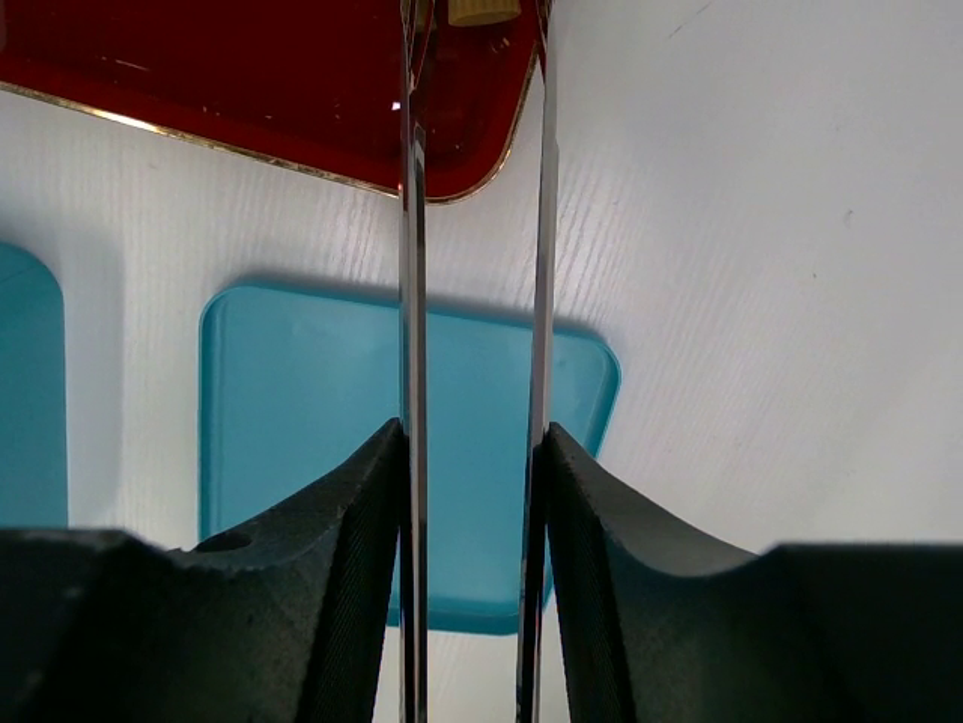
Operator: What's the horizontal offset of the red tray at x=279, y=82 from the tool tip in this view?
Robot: Left 0.073 m.
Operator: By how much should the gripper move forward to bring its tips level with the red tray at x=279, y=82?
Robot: 0.134 m.
